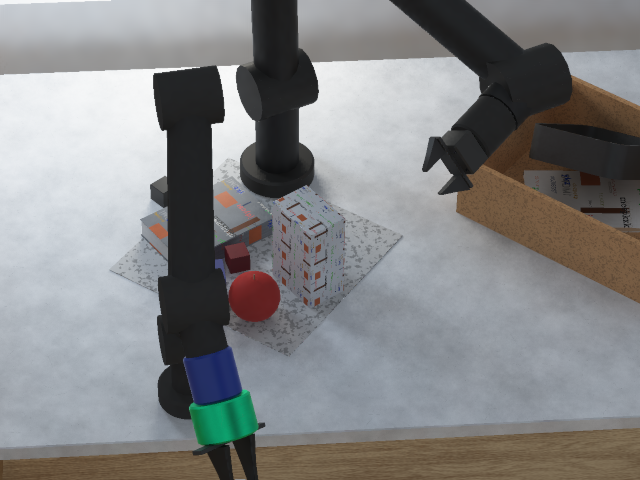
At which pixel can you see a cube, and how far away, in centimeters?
(237,258), 371.6 centimeters

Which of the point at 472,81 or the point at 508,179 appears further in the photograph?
the point at 472,81

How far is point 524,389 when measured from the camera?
11.662 ft

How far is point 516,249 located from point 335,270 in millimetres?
329

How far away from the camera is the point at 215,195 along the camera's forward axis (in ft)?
12.547

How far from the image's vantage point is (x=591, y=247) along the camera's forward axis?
3.696 meters

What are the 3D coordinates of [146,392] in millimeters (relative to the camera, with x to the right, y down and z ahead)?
(-269, 236, 3540)

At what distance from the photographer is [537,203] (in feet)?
12.198

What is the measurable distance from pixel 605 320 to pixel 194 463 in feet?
3.446

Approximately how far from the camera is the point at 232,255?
3.719m

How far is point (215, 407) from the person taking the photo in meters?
3.001

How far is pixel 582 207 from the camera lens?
3.847 metres

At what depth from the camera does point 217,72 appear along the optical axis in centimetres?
301.0

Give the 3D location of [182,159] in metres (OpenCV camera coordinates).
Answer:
(-0.181, -0.106, 3.001)

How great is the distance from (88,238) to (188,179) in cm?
82.8

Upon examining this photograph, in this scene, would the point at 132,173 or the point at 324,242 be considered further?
the point at 132,173

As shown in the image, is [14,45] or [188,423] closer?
[188,423]

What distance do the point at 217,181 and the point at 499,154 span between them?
0.483m
